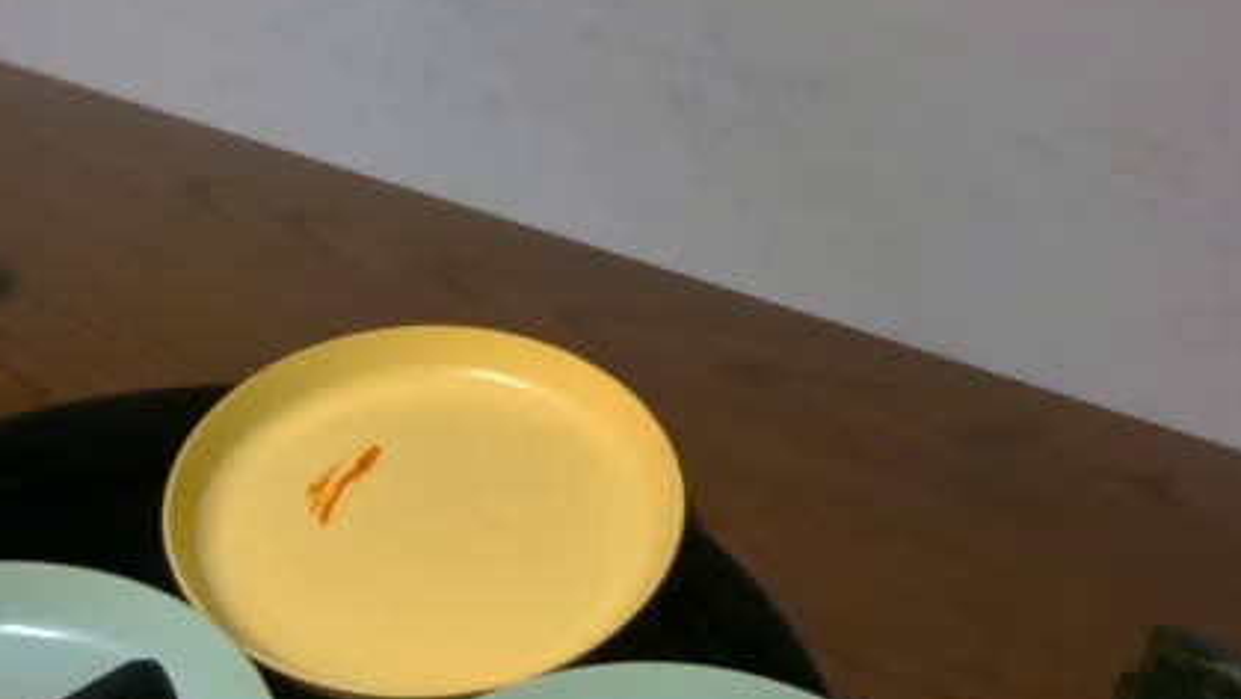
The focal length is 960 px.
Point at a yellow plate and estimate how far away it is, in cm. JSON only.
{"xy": [422, 496], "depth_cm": 36.2}
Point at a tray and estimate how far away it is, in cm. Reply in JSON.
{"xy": [34, 490], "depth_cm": 35.0}
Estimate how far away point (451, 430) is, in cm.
38.8
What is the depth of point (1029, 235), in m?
0.54
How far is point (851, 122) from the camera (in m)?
0.55
